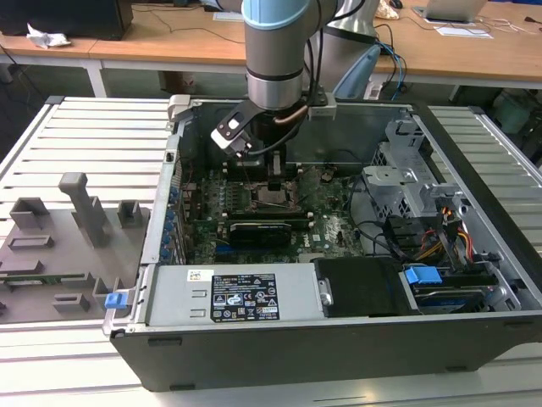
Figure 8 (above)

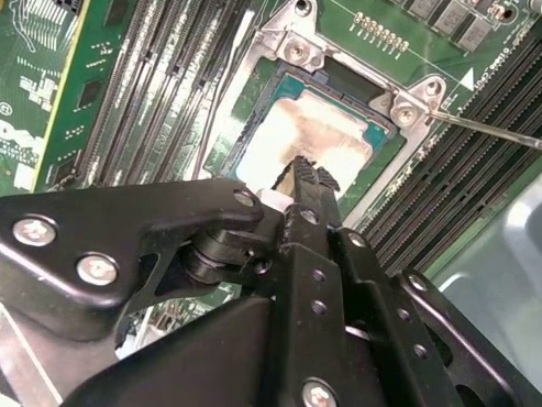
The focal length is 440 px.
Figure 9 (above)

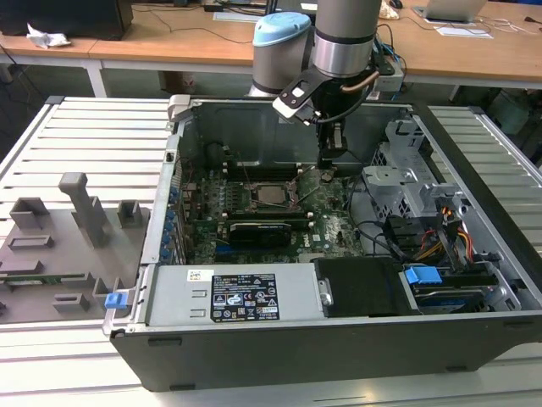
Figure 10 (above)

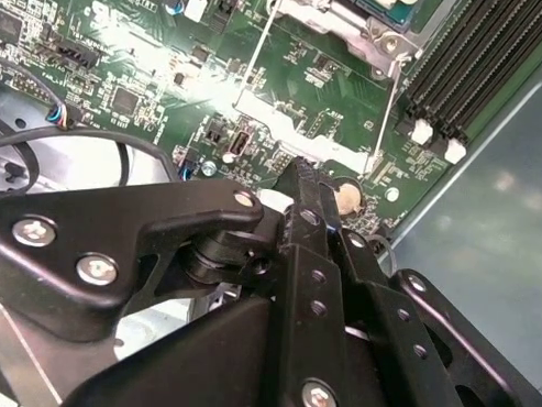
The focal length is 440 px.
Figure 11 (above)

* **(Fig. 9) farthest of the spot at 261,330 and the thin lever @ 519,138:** The thin lever @ 519,138.
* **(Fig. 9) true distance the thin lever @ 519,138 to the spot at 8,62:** 17 centimetres.
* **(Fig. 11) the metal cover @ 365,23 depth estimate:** 19 centimetres.
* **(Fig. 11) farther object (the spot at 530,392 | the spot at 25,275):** The spot at 530,392.
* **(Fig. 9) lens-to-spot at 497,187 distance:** 18 centimetres.
